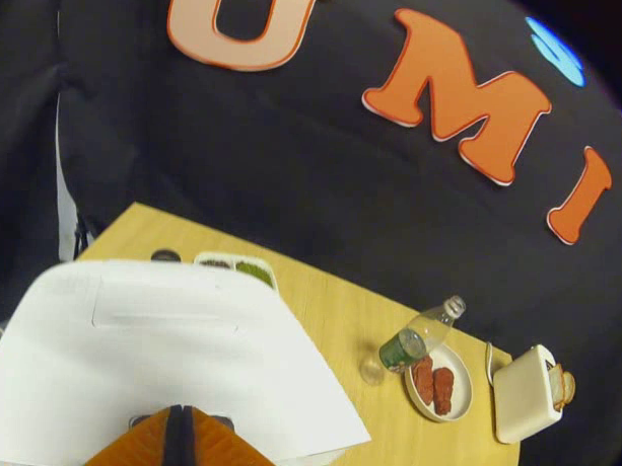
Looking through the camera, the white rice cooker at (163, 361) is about 175 mm away.
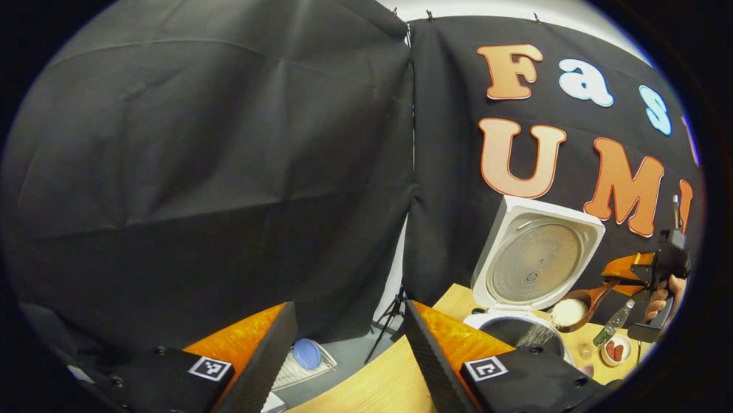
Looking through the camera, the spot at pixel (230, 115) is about 375 mm away.
